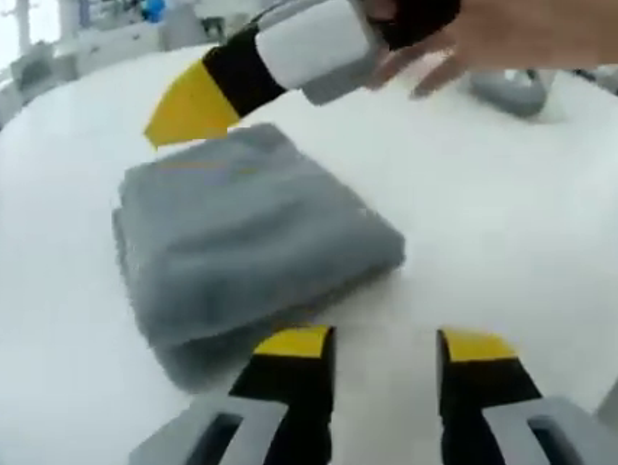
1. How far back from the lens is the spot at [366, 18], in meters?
roughly 0.081 m
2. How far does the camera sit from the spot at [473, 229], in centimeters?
roughly 23.5 cm
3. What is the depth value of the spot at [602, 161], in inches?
roughly 12.4 in
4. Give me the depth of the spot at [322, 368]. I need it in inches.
roughly 3.4 in
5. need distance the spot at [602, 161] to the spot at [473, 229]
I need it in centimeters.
roughly 34.9 cm
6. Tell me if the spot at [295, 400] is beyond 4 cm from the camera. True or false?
true
